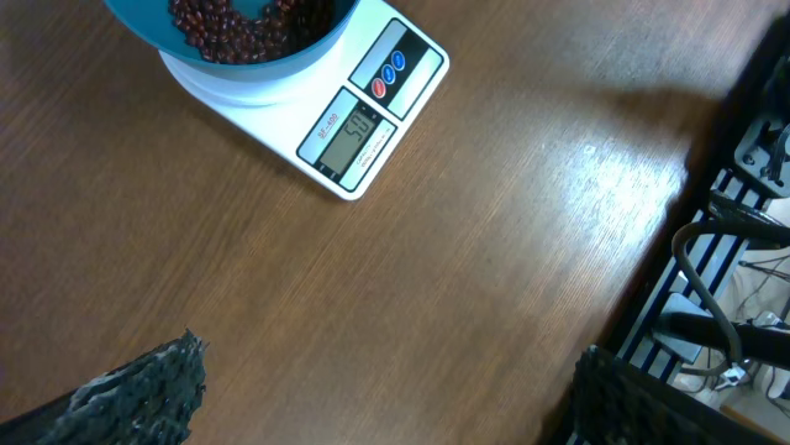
Report fingertip-to-display near (354, 131) range. Give it in cm. A rough figure will do. Reply in plain English.

About 25 centimeters straight-line.

Checking: how far is the scale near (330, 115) from my camera right now? Give it in cm. A rough figure will do. Reply in plain English.

That's 32 centimeters.

What's the left-right and up-down distance between where the gripper is pointing and the scale? Give it in cm. A rough figure will do. Reply in plain English.

I'd say 5 centimeters to the left and 1 centimeter up.

